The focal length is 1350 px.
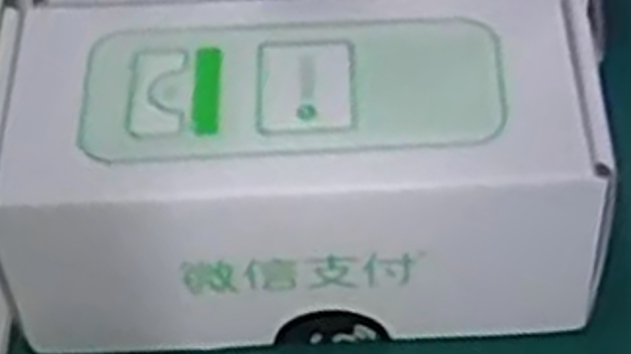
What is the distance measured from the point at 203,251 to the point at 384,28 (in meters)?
0.094

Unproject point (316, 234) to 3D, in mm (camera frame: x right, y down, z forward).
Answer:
(0, 17, 403)

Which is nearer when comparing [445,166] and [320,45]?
[445,166]

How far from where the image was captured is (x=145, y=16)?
44.5 centimetres

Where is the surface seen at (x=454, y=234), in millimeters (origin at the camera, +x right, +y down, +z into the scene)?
(41, 17, 402)

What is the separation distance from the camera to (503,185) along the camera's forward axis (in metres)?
0.386

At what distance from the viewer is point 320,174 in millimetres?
391

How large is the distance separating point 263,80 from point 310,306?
7.2 centimetres

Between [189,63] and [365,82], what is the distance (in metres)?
0.055

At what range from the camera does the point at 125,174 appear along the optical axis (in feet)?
1.301

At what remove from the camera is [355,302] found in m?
0.428

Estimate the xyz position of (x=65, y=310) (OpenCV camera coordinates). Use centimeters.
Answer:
(-8.0, 4.3, 43.2)

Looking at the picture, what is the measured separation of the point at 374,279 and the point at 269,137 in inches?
2.20

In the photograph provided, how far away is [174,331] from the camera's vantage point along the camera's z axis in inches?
17.31

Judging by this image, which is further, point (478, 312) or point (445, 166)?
point (478, 312)

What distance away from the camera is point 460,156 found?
1.285ft

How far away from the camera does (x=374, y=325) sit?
17.24 inches

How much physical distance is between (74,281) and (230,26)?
0.096 m

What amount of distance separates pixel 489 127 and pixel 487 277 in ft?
0.164

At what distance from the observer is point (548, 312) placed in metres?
0.437
